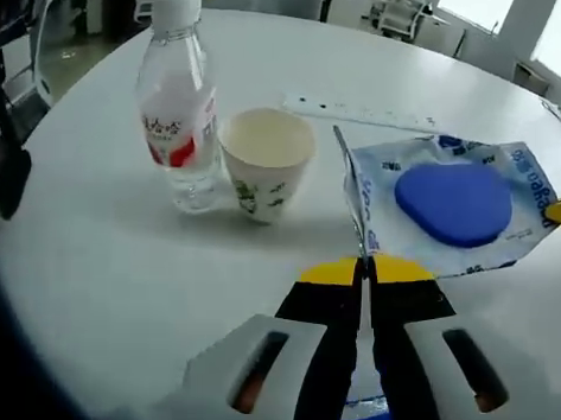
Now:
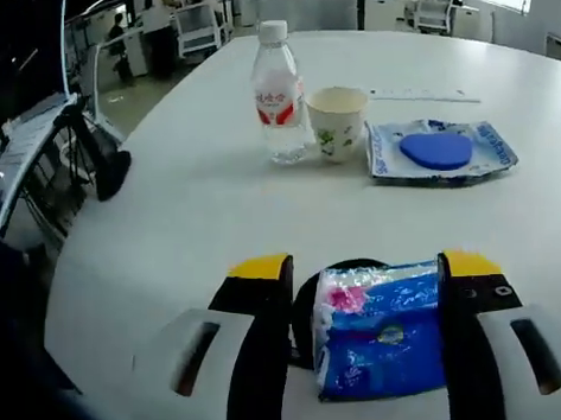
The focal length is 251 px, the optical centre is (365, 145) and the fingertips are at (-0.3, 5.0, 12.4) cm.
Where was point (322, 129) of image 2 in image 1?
[239, 181]
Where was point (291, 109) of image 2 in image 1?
[191, 147]
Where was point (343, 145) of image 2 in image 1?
[270, 205]
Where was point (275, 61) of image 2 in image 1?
[177, 60]
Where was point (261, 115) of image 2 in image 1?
[150, 148]
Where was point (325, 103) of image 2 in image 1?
[246, 143]
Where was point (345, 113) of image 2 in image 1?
[273, 167]
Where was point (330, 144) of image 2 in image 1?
[250, 201]
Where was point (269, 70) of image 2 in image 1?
[169, 74]
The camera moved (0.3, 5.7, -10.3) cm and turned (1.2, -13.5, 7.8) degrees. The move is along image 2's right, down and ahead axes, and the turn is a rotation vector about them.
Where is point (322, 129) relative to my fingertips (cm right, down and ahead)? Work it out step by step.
In image 1: (239, 181)
Lens distortion: noticeable, but triangulation still works here
Corrected for the turn = (239, 181) rotated by (-1.2, 13.5, -7.8) degrees = (312, 195)
Disparity in y = 195 - 129 = 66 px
Pixels from centre = 195 - 145 = 50 px
Depth = (focal length * move down - pixels from centre * move ahead) / disparity = (251 * 5.7 - 50 * (-10.3)) / 66 = (1430.7 - (-515)) / 66 = 1945.7 / 66 = 29.5 cm
Right of the camera = (x - centre x) * depth / focal length = (322 - 365) * 29.5 / 251 = -5.1 cm
Down from the camera = (y - centre y) * depth / focal length = (129 - 145) * 29.5 / 251 = -1.9 cm
From the fingertips = (right, down, depth) - fingertips = (-5.1, -1.9, 29.5) - (-0.3, 5.0, 12.4) = (-4.8, -6.9, 17.1) cm
Would the fingertips close on that exact spot? no
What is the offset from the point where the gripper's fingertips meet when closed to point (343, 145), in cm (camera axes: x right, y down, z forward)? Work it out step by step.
In image 1: (270, 205)
Lens distortion: small
Corrected for the turn = (270, 205) rotated by (-1.2, 13.5, -7.8) degrees = (341, 215)
Disparity in y = 215 - 145 = 70 px
Pixels from centre = 215 - 145 = 70 px
Depth = (focal length * move down - pixels from centre * move ahead) / disparity = (251 * 5.7 - 70 * (-10.3)) / 70 = (1430.7 - (-721)) / 70 = 2151.7 / 70 = 30.7 cm
Right of the camera = (x - centre x) * depth / focal length = (343 - 365) * 30.7 / 251 = -2.7 cm
Down from the camera = (y - centre y) * depth / focal length = (145 - 145) * 30.7 / 251 = 0.0 cm
From the fingertips = (right, down, depth) - fingertips = (-2.7, 0.0, 30.7) - (-0.3, 5.0, 12.4) = (-2.4, -5.0, 18.3) cm
Would the fingertips close on that exact spot? no
